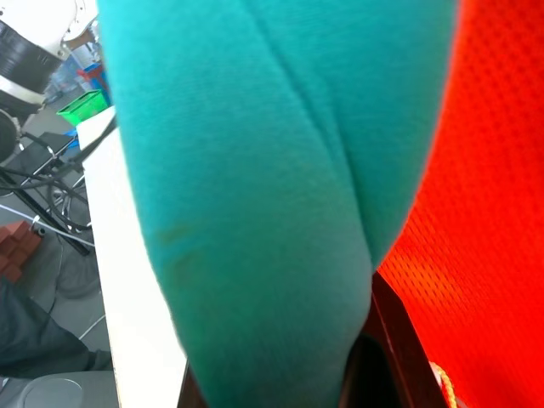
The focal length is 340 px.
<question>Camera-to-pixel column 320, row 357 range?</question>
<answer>5.7 centimeters.</answer>
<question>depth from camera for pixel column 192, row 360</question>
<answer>5.6 centimeters.</answer>
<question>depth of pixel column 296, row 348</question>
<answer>5.5 centimeters.</answer>
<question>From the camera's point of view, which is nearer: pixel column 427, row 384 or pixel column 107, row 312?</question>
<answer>Pixel column 427, row 384.</answer>
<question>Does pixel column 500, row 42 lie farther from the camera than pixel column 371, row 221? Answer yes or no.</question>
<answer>Yes.</answer>
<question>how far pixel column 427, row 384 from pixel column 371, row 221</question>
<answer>2.8 centimeters.</answer>
